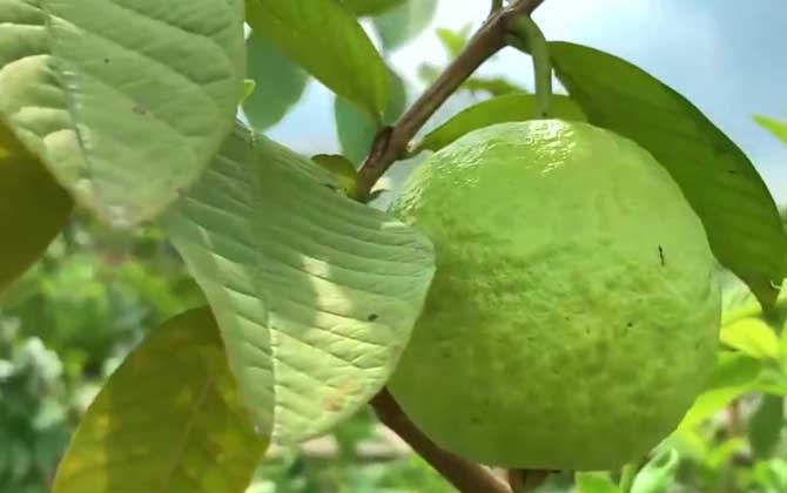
Q1. Length of the fruit stem @ (539, 61)? Report lengths in cm. Format: JSON
A1. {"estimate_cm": 2.7}

Q2. Tell me the distance from the camera to the fruit stem @ (539, 61). Report lengths in cm. Format: JSON
A2. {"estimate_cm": 56.2}

Q3. Quick check: width of the green guava fruit @ (555, 298)? Report lengths in cm. Format: JSON
A3. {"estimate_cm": 8.0}

Q4. Tell me how wide the fruit stem @ (539, 61) is. Report lengths in cm. Format: JSON
A4. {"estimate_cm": 0.4}

Q5. From the camera, how far is the green guava fruit @ (555, 298)? Report lengths in cm. Format: JSON
A5. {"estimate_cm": 49.0}

